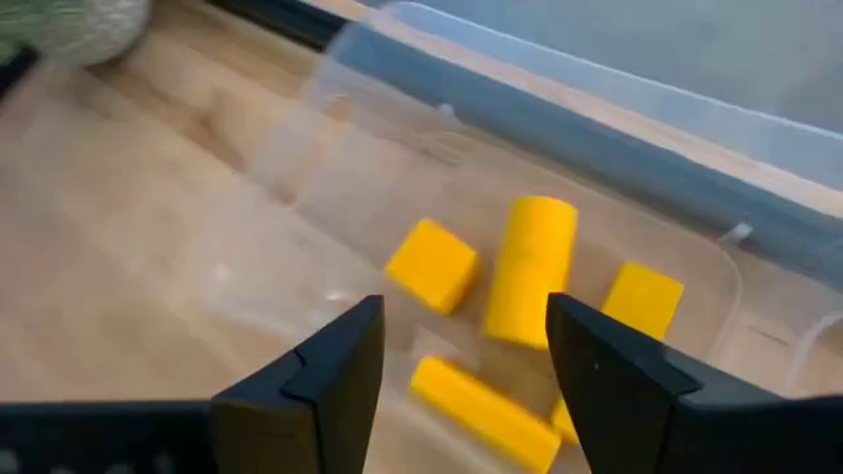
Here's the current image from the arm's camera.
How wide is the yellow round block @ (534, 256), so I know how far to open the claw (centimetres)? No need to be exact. 3
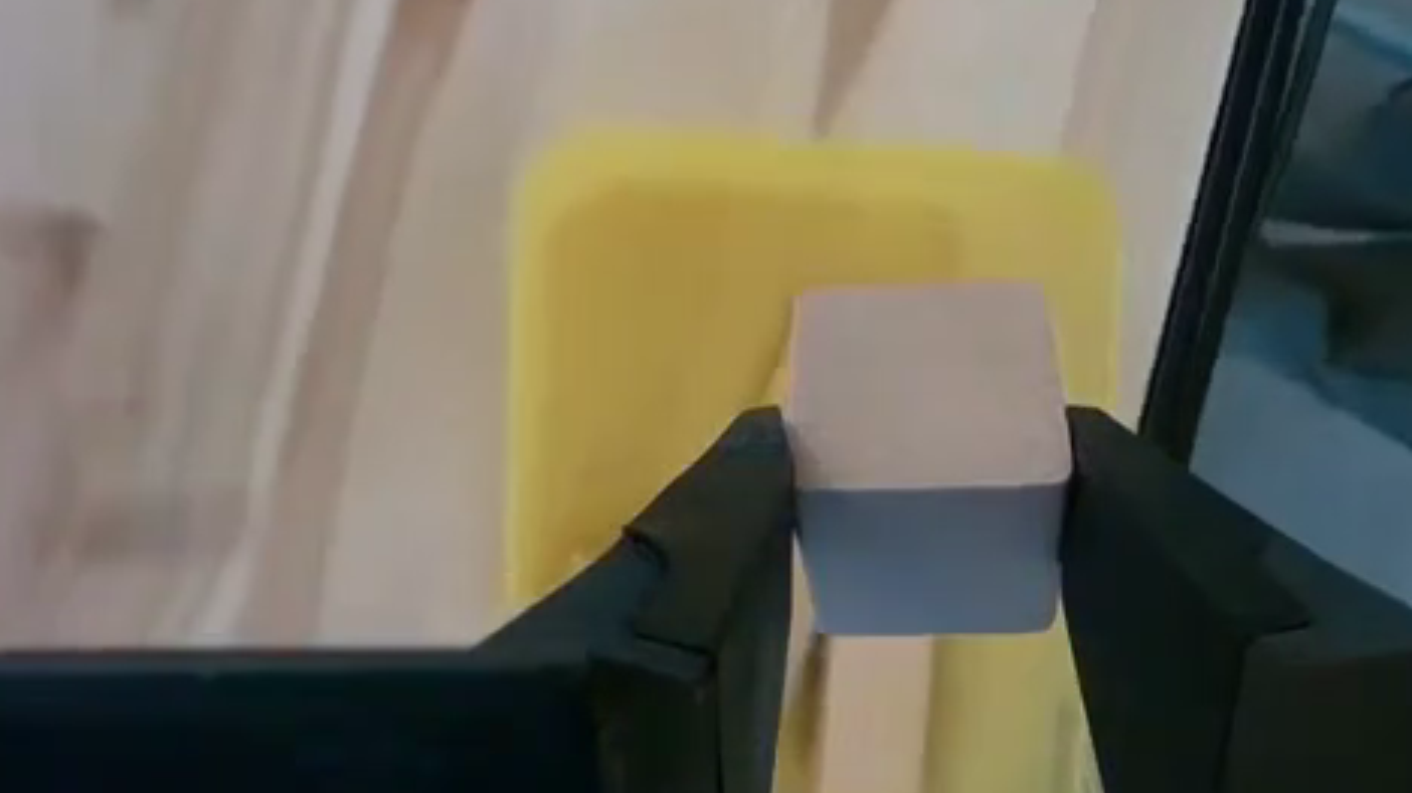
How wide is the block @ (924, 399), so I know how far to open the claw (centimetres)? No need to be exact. 3
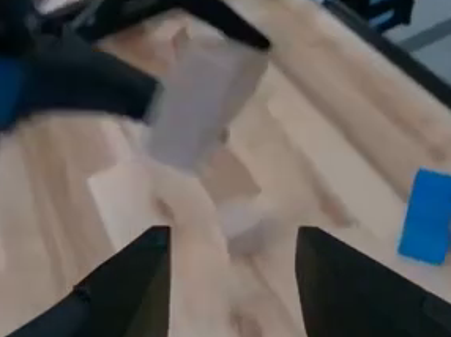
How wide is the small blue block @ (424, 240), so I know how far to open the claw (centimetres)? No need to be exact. 3
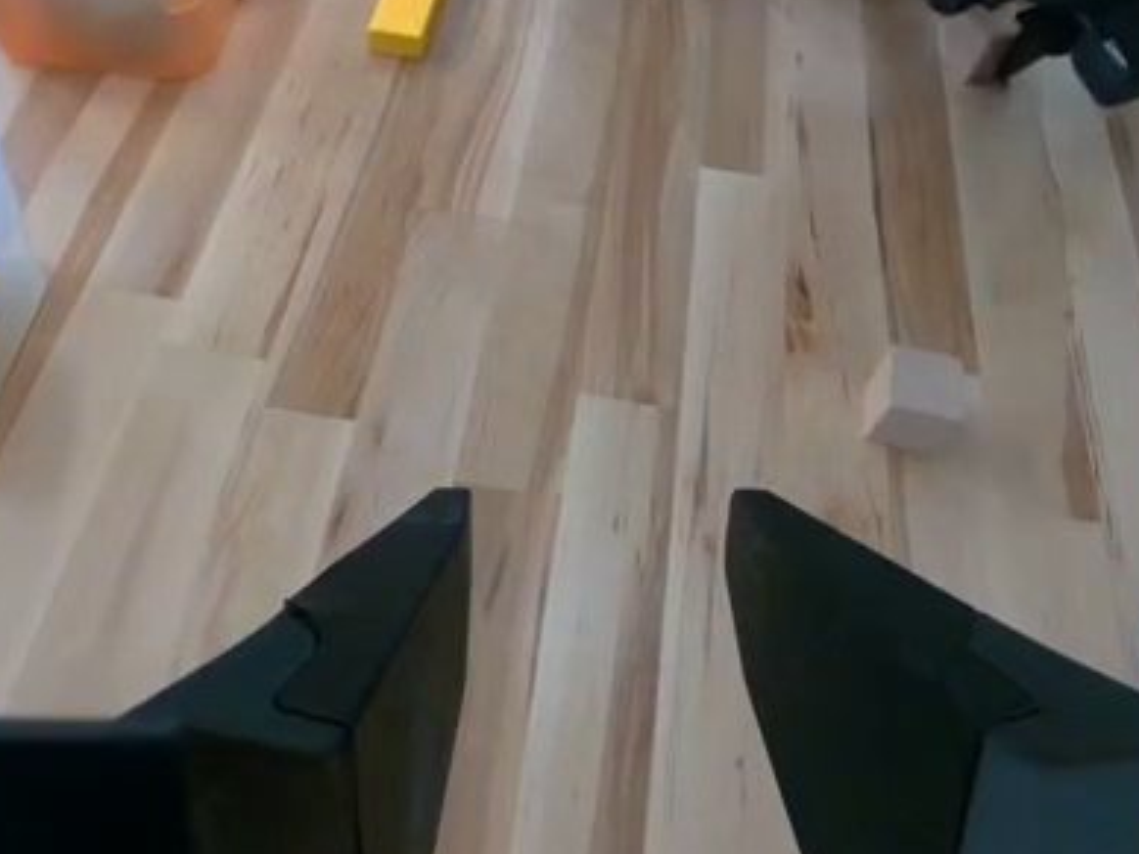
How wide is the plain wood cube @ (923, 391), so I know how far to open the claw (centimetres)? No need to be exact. 4
